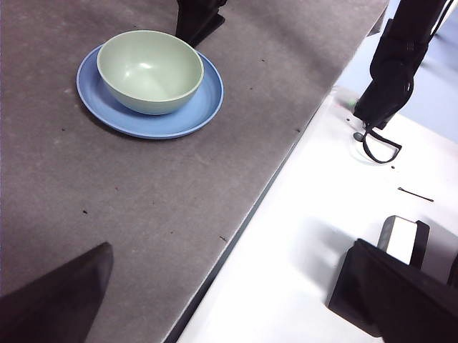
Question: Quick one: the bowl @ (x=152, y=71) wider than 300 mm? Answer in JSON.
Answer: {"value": false}

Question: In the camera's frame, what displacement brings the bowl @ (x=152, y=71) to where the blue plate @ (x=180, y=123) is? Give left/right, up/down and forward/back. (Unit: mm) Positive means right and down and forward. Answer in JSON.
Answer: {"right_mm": 47, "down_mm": 81, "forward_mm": -29}

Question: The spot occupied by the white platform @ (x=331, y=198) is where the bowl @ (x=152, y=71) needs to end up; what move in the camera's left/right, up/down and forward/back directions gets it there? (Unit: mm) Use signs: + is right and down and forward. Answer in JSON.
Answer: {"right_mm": 257, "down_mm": 186, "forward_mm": -37}

